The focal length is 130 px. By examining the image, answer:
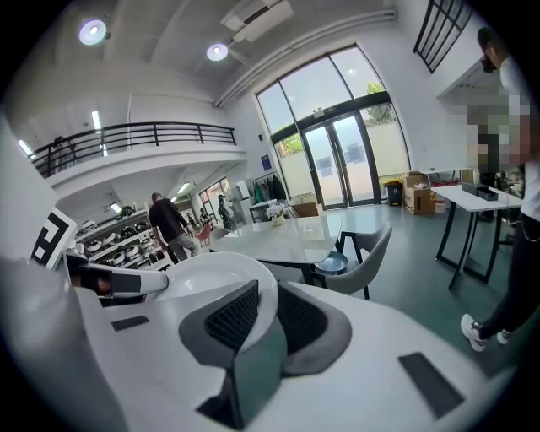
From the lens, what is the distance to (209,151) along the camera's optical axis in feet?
9.562

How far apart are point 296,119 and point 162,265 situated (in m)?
5.042

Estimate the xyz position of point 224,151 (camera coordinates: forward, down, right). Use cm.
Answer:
(331.1, -196.6, -127.4)

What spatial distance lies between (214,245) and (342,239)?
1.105 metres

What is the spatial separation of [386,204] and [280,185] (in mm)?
2825

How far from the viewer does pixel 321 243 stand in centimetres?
63.9

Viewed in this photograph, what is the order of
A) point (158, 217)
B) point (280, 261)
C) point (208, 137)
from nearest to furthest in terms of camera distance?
1. point (280, 261)
2. point (158, 217)
3. point (208, 137)

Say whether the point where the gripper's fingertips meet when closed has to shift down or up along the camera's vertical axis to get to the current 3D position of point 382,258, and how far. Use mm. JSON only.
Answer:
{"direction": "down", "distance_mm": 126}

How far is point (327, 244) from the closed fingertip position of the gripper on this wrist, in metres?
0.591

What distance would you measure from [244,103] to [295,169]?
2.854 m

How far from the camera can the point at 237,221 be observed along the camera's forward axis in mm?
4794

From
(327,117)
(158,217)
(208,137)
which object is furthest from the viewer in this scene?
(208,137)

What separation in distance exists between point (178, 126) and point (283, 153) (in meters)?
3.048

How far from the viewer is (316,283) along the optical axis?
58.0cm

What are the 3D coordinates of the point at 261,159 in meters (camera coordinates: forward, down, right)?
(3.738, -1.885, -0.220)

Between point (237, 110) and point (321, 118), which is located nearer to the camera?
point (321, 118)

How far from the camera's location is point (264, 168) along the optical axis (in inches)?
149.85

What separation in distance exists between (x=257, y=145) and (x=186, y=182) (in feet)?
8.971

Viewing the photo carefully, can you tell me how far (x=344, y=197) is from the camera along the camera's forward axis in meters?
3.118

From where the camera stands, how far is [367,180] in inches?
104.96

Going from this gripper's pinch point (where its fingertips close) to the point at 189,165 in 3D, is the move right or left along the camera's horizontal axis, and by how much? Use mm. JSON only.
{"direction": "left", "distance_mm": 1925}

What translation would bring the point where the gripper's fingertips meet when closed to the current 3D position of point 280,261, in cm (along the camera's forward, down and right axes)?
(49.9, 15.5, 6.3)

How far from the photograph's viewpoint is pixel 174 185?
152.12 inches

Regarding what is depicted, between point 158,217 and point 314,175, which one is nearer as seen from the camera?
point 158,217

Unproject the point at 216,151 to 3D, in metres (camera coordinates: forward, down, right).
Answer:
(3.084, -1.856, -1.432)

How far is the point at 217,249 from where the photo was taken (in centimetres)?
101.9
